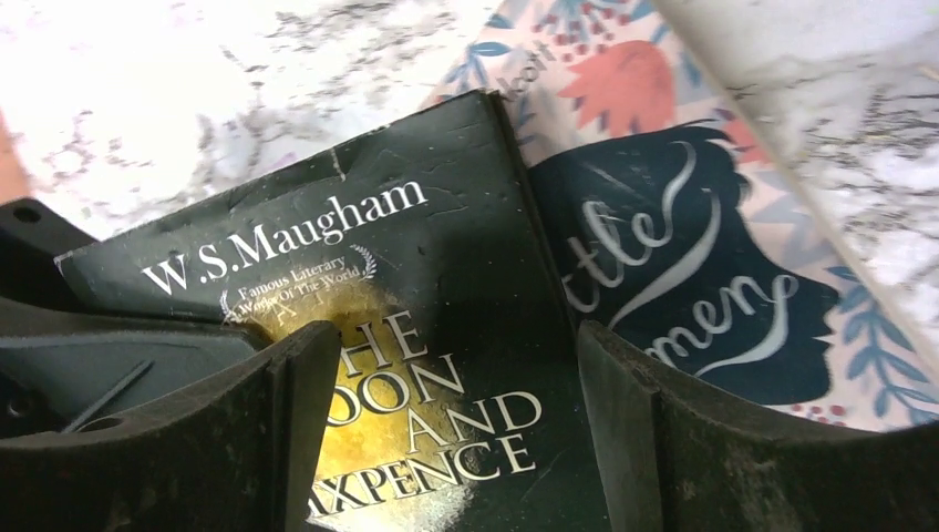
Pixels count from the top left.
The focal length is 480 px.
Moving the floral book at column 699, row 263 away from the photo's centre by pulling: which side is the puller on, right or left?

right

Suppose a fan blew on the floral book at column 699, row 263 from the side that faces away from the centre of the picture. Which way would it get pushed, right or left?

left

